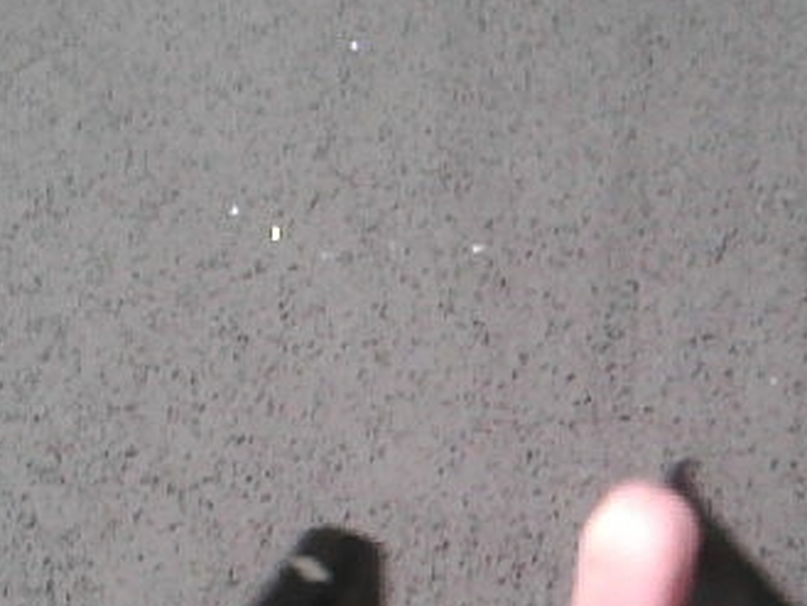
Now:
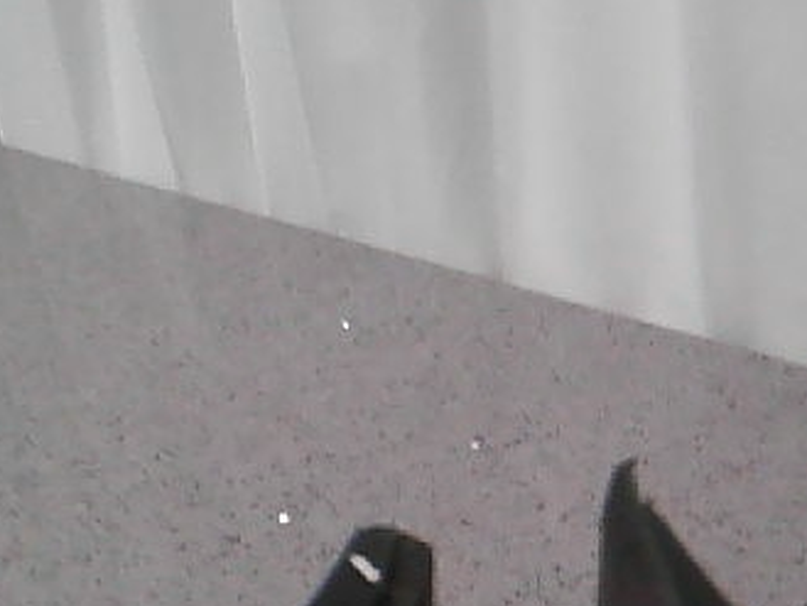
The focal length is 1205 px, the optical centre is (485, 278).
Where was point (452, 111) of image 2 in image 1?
out of view
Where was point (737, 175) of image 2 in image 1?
out of view
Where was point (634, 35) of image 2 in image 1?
out of view
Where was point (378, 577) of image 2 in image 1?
on the gripper
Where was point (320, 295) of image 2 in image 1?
out of view
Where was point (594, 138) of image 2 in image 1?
out of view
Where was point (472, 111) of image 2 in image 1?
out of view
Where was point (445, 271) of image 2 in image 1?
out of view
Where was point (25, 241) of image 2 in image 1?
out of view
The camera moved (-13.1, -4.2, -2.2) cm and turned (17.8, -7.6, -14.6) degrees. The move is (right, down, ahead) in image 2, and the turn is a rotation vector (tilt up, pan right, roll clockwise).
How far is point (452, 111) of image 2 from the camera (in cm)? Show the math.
In image 1: out of view, so can't triangulate
Estimated depth ≈ 68.6 cm
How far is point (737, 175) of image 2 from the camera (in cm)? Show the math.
In image 1: out of view, so can't triangulate
Estimated depth ≈ 59.7 cm
